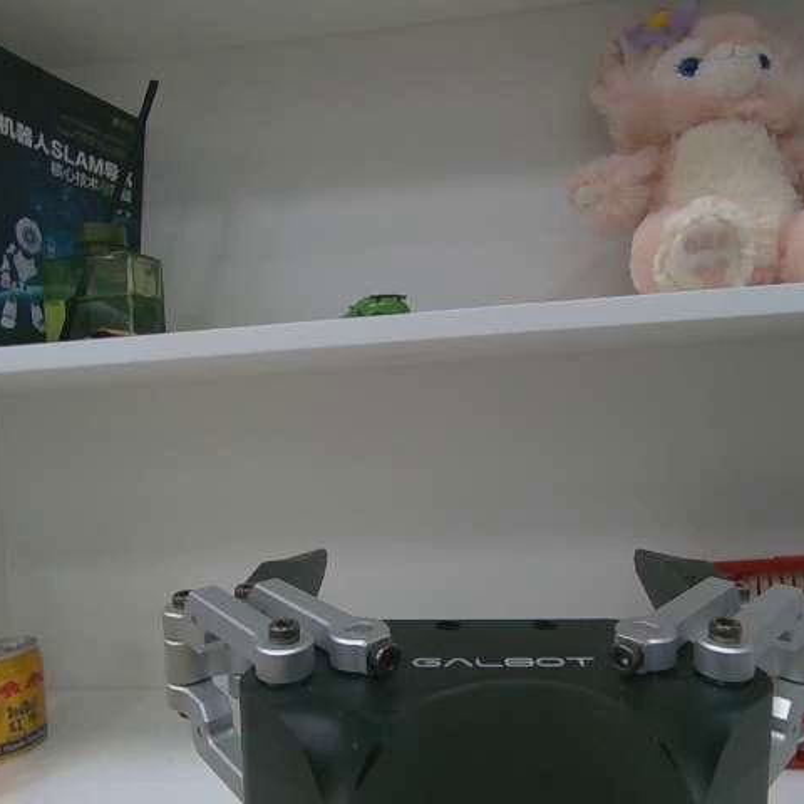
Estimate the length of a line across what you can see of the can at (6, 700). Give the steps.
True span ≈ 9.7 cm
Edge pixels: (2, 638), (10, 752)
Span in pixels = √((10 − 2)² + (752 − 638)²) = 114 px
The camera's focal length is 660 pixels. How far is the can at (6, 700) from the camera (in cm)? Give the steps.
Depth = focal length × true span / span in pixels = 660 × 9.7 / 114 = 56.2 cm
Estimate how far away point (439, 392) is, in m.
0.661
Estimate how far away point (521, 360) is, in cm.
65.1
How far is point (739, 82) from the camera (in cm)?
50.5
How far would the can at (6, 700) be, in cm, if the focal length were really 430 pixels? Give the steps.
Depth = focal length × true span / span in pixels = 430 × 9.7 / 114 = 36.6 cm
